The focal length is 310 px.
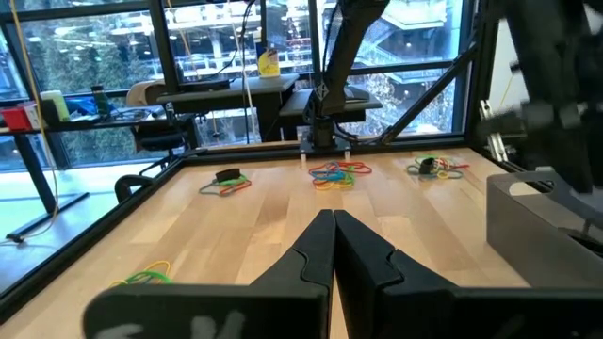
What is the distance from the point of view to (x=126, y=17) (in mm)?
2923

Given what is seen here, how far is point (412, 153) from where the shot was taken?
74.2 cm

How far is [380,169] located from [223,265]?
39.5cm

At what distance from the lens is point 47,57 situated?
302.9cm

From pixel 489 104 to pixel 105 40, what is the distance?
3503 mm

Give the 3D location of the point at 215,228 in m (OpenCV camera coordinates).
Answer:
(-0.140, 0.088, 0.481)

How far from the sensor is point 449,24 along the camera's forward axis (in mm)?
2764

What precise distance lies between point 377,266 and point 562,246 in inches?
11.10

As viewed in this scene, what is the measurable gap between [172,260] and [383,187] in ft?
1.228

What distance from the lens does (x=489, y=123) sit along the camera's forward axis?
28.8 cm

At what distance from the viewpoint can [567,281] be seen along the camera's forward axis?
0.840 feet

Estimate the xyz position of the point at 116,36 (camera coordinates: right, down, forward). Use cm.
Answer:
(-184.8, -134.5, 297.1)

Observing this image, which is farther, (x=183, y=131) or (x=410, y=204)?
(x=183, y=131)

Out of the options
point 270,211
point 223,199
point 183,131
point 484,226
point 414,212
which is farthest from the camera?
point 183,131

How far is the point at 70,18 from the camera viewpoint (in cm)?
292.4

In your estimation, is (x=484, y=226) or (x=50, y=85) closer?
(x=484, y=226)

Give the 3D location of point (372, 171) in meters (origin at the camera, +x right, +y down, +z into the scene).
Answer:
(0.145, -0.002, 0.646)

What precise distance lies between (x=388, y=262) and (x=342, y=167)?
24.38 inches

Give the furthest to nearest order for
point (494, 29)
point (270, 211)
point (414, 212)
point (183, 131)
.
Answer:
point (183, 131) > point (494, 29) > point (270, 211) > point (414, 212)

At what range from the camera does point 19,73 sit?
2910 millimetres

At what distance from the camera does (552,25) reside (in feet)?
0.919

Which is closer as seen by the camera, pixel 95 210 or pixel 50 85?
pixel 95 210

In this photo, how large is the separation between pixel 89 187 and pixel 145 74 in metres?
1.442
